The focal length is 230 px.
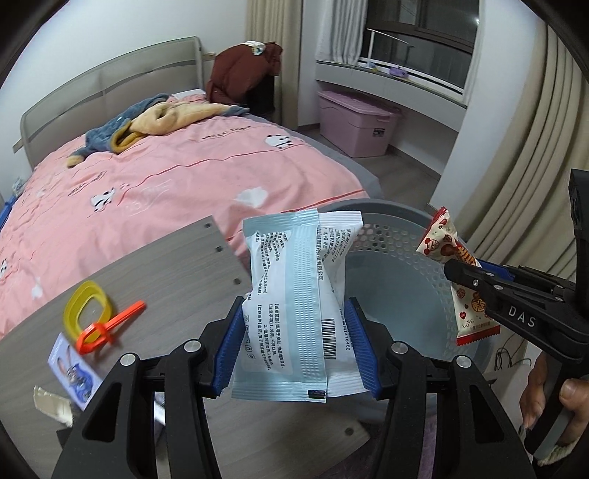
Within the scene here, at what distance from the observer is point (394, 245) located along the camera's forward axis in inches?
12.61

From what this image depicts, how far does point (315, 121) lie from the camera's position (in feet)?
6.656

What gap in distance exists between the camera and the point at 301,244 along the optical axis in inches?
4.89

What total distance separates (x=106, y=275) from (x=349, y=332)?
0.289 m

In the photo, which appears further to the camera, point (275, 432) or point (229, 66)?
point (229, 66)

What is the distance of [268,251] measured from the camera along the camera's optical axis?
0.129 metres

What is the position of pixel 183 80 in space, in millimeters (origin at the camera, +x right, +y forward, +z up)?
(-994, 1399, 1528)

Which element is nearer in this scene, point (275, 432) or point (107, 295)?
point (275, 432)

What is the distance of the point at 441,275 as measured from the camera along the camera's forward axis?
278 mm

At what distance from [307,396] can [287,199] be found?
0.397 meters

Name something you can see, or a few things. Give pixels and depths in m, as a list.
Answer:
- pale-blue packet (295, 295): 0.105 m

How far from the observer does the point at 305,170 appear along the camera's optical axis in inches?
21.12

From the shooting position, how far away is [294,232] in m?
0.135

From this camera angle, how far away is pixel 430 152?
62.19 inches

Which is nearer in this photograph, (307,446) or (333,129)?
(307,446)

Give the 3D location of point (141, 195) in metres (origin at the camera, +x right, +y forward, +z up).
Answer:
(-0.335, 0.401, 0.124)

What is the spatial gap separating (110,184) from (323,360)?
0.691m

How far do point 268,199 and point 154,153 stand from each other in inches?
15.32
